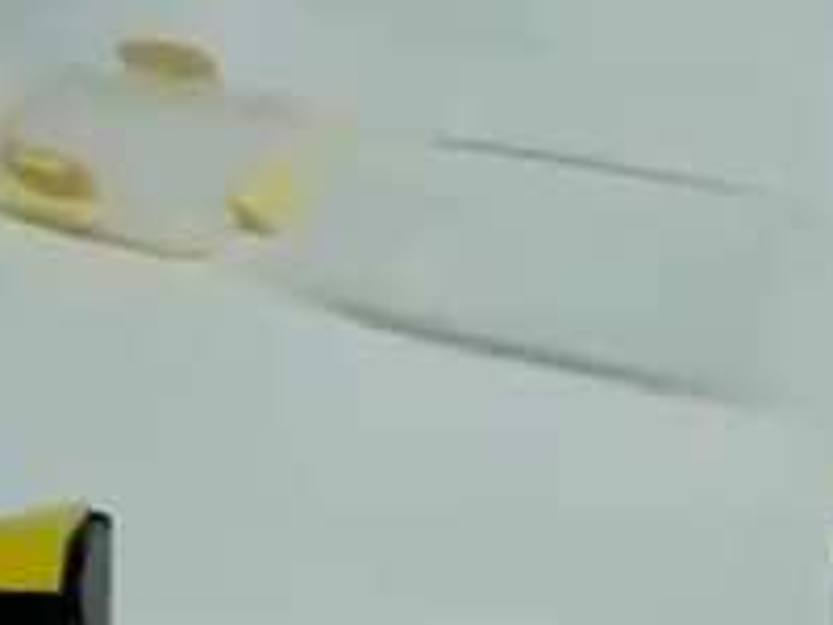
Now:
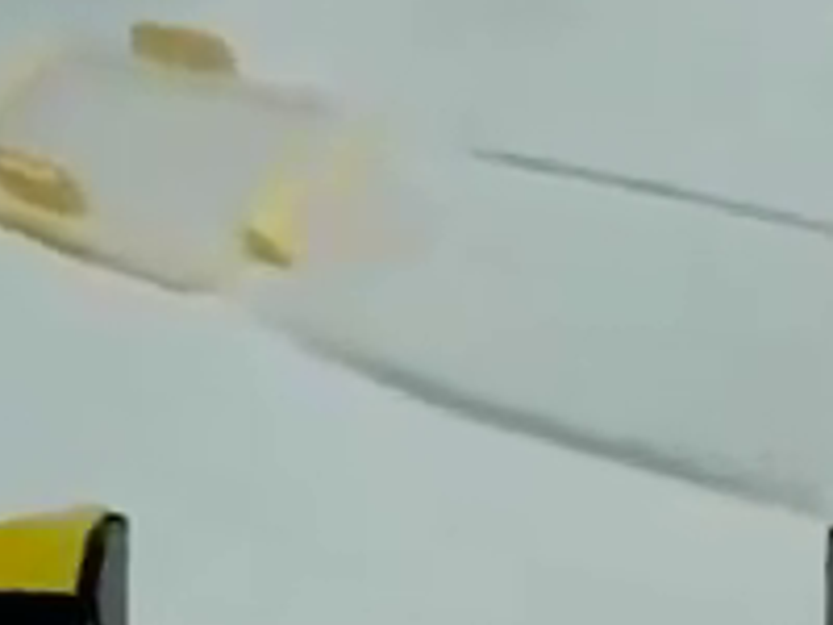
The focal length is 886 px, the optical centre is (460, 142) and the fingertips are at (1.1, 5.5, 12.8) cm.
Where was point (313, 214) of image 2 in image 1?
[294, 192]
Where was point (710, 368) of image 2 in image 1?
[649, 303]
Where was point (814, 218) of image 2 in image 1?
[734, 184]
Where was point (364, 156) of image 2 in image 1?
[337, 144]
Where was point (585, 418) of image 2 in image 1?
[542, 342]
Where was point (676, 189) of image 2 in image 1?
[618, 165]
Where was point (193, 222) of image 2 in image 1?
[187, 201]
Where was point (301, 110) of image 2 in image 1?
[275, 109]
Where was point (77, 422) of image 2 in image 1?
[83, 387]
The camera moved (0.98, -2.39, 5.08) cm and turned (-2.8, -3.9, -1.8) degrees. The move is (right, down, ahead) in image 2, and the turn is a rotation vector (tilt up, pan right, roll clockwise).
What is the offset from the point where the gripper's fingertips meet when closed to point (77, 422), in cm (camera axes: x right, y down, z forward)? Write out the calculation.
Match in image 1: (83, 387)
Lens distortion: too large to triangulate
Depth by eye ≈ 24.7 cm
Right of the camera ≈ -11.9 cm
Down from the camera ≈ 8.7 cm
From the fingertips = (right, down, depth) − fingertips = (-11.9, 8.7, 24.7) − (1.1, 5.5, 12.8) = (-13.0, 3.2, 11.9) cm
Between the fingers? no
